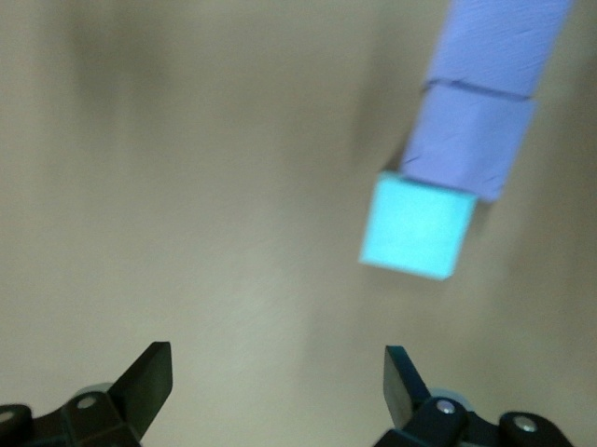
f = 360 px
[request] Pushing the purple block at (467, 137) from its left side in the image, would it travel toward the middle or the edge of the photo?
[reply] The edge.
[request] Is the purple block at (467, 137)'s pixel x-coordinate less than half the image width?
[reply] No.
